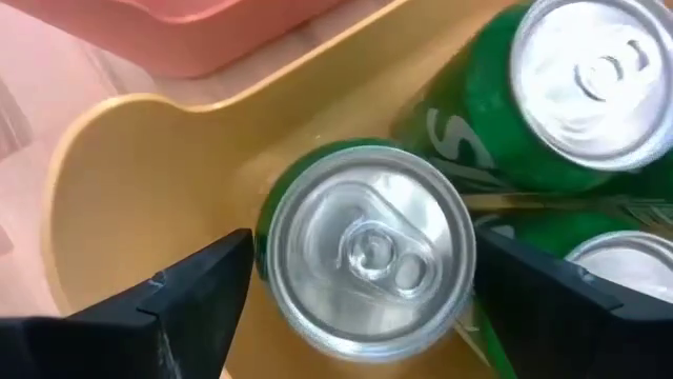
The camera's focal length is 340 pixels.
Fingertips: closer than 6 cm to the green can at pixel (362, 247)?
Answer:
Yes.
